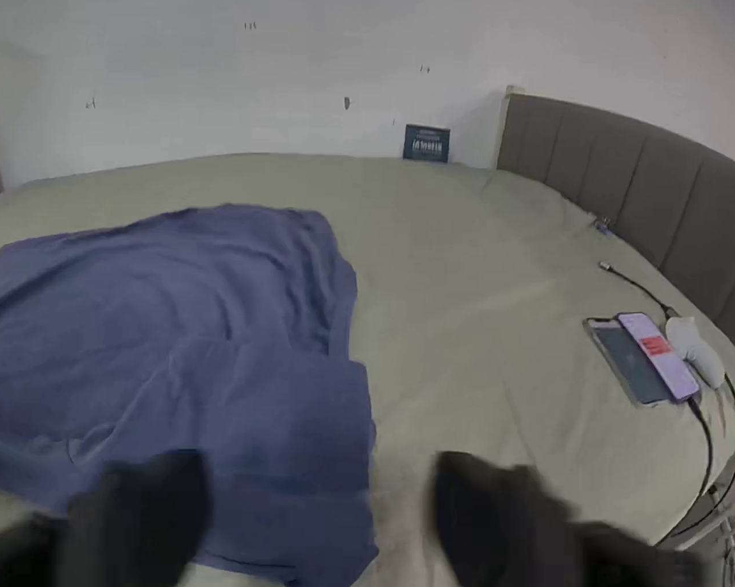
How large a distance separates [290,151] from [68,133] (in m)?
0.929

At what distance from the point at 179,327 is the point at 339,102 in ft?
3.348

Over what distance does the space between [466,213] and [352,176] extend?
31.1 cm

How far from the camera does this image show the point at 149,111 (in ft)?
2.865

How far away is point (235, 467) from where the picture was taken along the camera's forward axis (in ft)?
0.611

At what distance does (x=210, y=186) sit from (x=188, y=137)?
535 mm

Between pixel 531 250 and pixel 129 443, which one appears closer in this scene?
pixel 129 443

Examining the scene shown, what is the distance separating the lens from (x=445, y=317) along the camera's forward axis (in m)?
0.348

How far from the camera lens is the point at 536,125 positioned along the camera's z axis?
88.0cm

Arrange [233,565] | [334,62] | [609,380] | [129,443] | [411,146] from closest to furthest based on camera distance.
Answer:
[233,565] < [129,443] < [609,380] < [334,62] < [411,146]

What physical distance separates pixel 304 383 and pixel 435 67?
1194mm

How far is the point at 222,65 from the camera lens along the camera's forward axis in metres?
0.858

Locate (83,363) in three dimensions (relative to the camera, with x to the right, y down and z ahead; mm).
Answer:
(-263, 64, 221)

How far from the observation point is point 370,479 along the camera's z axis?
208 millimetres

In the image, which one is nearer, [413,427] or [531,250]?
[413,427]

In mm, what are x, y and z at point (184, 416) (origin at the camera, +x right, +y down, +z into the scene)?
(-135, 93, 207)

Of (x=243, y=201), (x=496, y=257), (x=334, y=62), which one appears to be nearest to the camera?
(x=496, y=257)

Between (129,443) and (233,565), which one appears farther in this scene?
(129,443)

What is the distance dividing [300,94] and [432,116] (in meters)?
0.480

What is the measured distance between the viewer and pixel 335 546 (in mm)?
160

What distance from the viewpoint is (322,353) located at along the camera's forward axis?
283mm

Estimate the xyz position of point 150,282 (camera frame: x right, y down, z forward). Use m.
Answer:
(-0.239, -0.015, 0.309)

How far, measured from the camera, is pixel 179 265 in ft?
1.098
